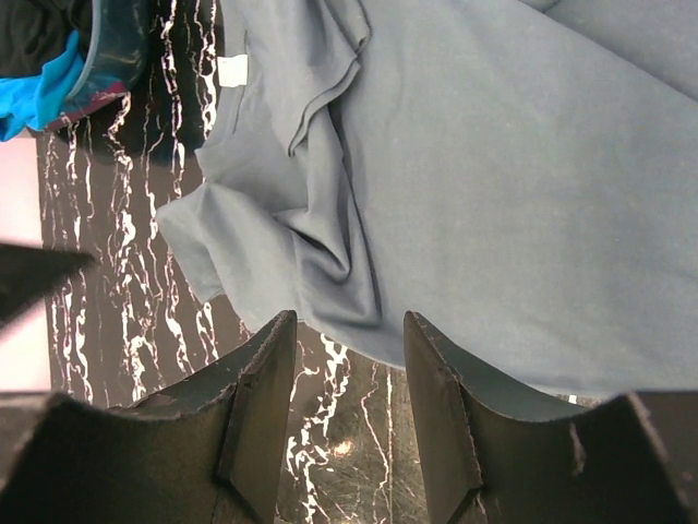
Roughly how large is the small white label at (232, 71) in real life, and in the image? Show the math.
True size ≈ 2.8 cm
Endpoints: (232, 57), (232, 86)
Size in pixels = 86 - 57 = 29 px
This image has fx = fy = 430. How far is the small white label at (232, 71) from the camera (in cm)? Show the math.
Distance = focal length × true size / size in pixels = 430 × 2.8 / 29 = 41.5 cm
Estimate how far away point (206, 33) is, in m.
0.424
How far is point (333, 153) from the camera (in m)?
0.335
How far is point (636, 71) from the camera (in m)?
0.237
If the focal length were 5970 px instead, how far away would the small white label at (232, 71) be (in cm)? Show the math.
Distance = focal length × true size / size in pixels = 5970 × 2.8 / 29 = 576.4 cm
